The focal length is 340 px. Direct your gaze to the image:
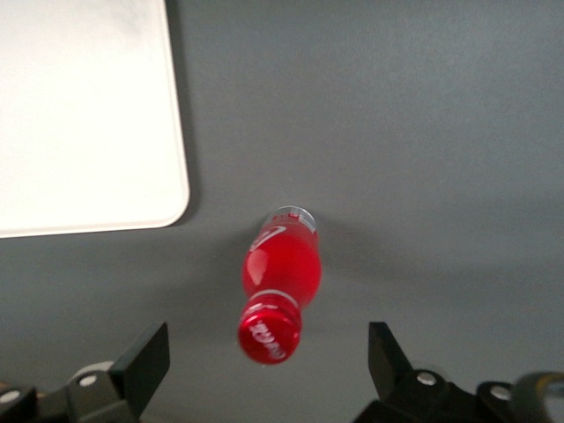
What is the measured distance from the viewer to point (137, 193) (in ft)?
1.06

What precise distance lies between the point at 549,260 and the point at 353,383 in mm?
229

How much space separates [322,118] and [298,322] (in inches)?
8.18

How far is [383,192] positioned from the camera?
1.040 feet

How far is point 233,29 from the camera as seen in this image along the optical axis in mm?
293

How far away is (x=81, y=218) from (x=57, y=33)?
168 millimetres

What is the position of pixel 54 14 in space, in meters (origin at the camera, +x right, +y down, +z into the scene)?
(-0.202, -0.172, 0.294)

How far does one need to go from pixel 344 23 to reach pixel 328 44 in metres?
0.02

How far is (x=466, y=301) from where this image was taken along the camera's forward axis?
13.20 inches

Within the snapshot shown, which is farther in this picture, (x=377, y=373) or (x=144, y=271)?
(x=144, y=271)

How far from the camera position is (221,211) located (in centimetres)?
32.5

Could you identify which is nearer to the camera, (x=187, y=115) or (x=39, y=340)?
(x=187, y=115)

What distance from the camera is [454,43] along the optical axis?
291 mm

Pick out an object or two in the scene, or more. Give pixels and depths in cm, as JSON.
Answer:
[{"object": "coke bottle", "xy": [280, 282], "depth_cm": 17.8}]

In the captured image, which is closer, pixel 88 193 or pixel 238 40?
pixel 238 40

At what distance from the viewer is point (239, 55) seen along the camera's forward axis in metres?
0.30

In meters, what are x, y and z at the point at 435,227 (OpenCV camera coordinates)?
(0.143, 0.015, 0.322)

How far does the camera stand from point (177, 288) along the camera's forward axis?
34.1 centimetres
